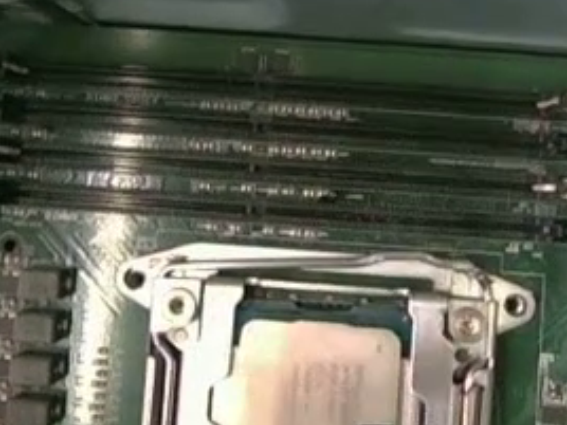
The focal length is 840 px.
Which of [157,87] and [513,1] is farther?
[157,87]

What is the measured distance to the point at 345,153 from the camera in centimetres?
20.8

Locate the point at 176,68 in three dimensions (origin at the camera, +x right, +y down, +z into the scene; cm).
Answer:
(-2.7, -3.6, 21.1)

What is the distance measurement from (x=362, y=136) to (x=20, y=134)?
84mm

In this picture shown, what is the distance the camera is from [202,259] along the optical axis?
0.21 metres

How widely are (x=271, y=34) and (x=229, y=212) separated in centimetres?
4.6

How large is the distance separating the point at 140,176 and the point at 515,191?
0.09 meters

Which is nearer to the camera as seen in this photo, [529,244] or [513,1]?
[513,1]

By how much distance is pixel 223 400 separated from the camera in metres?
0.20

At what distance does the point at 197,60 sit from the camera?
21.1cm

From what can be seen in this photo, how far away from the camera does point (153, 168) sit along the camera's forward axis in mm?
211

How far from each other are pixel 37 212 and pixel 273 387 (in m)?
0.07

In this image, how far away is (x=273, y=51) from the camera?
0.687 ft

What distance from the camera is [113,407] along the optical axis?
0.21 metres

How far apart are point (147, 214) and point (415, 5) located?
3.31 inches

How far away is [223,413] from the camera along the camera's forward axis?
20.5 centimetres

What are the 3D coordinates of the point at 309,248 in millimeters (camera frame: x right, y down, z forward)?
(7, 9, 209)

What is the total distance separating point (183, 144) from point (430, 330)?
0.247ft

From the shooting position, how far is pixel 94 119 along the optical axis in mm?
211

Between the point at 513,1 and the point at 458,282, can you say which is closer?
the point at 513,1

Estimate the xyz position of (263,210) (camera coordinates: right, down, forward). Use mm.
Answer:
(-5, -1, 208)
